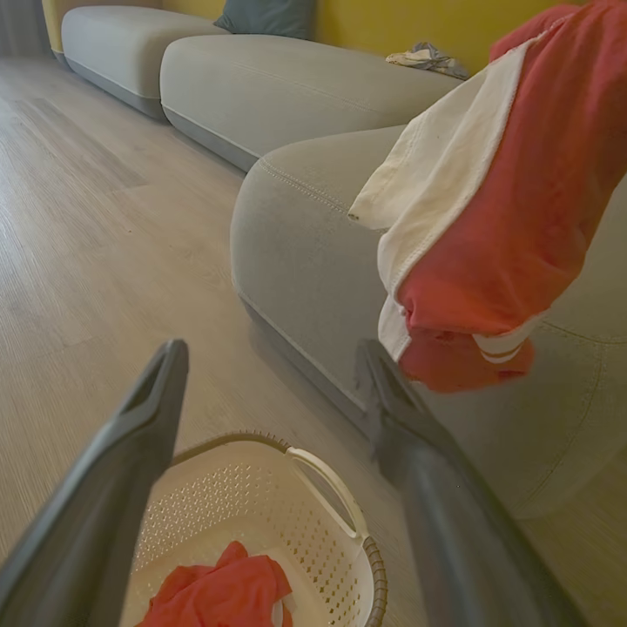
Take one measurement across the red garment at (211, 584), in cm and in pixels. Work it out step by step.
Physical size ≈ 13.1 cm
Opposite edges: (163, 584), (288, 584)
Size in pixels = 288 - 163 = 125 px
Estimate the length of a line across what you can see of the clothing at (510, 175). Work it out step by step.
Physical size ≈ 12.0 cm
Opposite edges: (411, 122), (597, 222)
Size in pixels = sqrt((597 - 411)^2 + (222 - 122)^2) = 211 px
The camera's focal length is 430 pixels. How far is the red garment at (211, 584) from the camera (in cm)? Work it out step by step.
Depth = focal length * physical size / size in pixels = 430 * 13.1 / 125 = 45.1 cm
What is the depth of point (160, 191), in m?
1.284
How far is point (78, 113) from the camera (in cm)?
183.2
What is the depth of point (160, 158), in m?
1.502
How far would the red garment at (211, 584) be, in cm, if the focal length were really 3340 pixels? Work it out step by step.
Depth = focal length * physical size / size in pixels = 3340 * 13.1 / 125 = 350.0 cm
